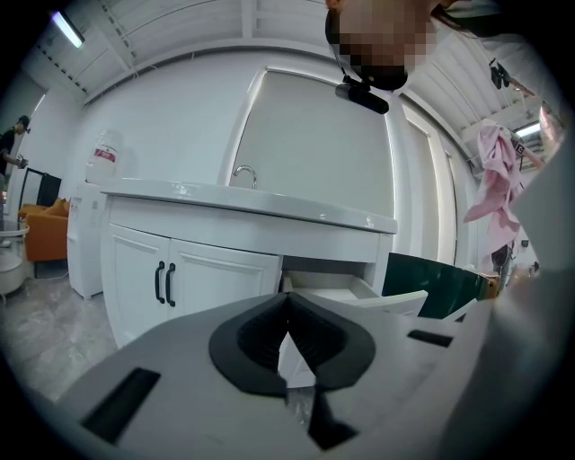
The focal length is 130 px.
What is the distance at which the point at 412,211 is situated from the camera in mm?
954

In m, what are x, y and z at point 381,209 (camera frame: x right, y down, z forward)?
(0.876, -0.175, 1.108)

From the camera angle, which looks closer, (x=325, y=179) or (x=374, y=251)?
(x=374, y=251)

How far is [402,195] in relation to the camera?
1.047 meters

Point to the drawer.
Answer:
(359, 297)

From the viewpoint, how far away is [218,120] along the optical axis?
0.792 m

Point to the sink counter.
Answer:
(252, 202)

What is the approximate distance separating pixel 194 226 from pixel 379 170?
1.514 metres

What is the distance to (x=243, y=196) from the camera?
298 millimetres

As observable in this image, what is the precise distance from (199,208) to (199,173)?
66.4cm

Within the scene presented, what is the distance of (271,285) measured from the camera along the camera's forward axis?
0.321m

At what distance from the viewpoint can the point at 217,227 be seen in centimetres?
30.9

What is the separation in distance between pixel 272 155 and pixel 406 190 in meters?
1.259

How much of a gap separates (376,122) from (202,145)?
1.783 metres

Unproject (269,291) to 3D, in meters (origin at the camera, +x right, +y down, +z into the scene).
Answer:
(-0.044, 0.157, 0.319)

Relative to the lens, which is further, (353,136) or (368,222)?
(353,136)

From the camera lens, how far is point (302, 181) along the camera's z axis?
40.44 inches

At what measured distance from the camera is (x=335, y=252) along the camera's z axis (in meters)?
0.346

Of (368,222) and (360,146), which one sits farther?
(360,146)
